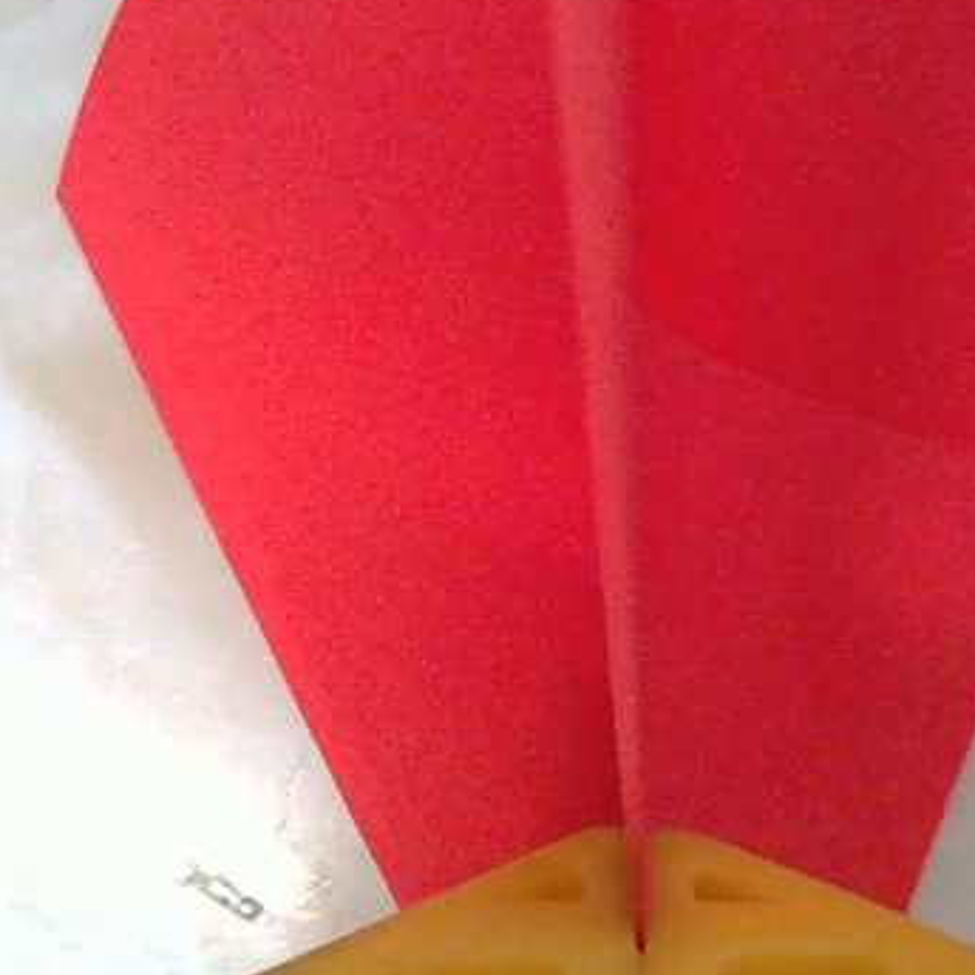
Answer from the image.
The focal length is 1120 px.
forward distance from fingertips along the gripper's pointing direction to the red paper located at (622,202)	1.3 in
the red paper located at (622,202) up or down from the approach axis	up
